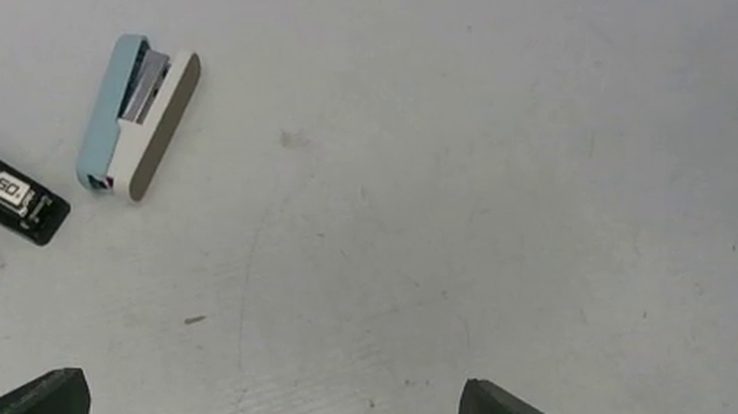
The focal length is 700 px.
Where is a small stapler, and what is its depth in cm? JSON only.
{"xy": [149, 84], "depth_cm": 42.5}
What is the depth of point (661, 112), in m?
0.433
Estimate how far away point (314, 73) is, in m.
0.448
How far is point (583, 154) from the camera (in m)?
0.427
